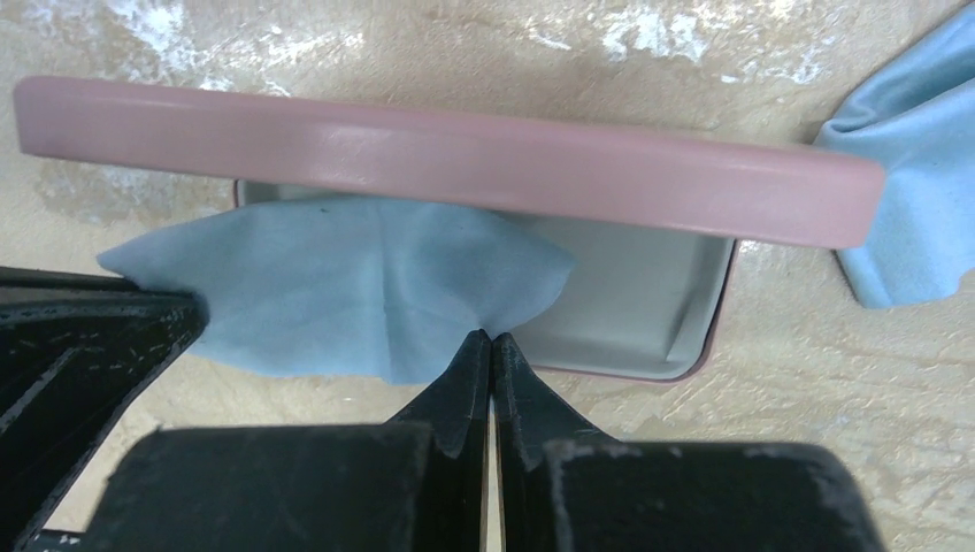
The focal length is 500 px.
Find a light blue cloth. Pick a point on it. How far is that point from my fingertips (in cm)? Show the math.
Where the fingertips would meet: pixel (490, 371), depth: about 14.8 cm
Light blue cloth: pixel (901, 123), depth: about 12.5 cm
Ahead = object depth - fingertip depth = 12.5 - 14.8 = -2.3 cm
Right of the fingertips: about 10.4 cm
Down from the fingertips: about -6.6 cm
Total distance = sqrt(ahead^2 + right^2 + down^2) = sqrt((-2.3)^2 + 10.4^2 + (-6.6)^2) = 12.5 cm
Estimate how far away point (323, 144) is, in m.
0.084
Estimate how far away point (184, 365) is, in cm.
21.5
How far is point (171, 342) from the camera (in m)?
0.134
